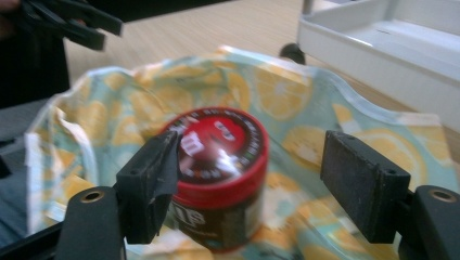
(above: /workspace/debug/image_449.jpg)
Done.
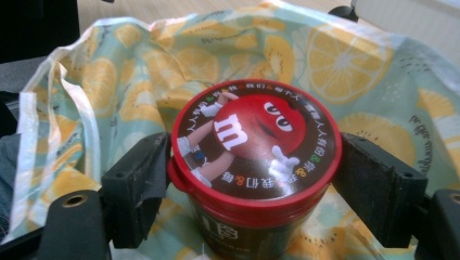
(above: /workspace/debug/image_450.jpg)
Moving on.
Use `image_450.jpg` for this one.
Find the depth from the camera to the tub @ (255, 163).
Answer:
7.5 centimeters.
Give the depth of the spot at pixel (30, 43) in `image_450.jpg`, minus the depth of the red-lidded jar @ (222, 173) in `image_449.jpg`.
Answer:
102.6 centimeters.
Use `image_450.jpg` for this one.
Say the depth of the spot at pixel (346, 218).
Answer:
13.9 centimeters.
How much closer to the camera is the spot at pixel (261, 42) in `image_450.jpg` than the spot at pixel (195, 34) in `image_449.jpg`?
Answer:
27.8 centimeters.
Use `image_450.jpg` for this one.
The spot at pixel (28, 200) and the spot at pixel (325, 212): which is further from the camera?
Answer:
The spot at pixel (325, 212).
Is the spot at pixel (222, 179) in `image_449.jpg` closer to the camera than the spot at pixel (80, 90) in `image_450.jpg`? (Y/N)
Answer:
Y.
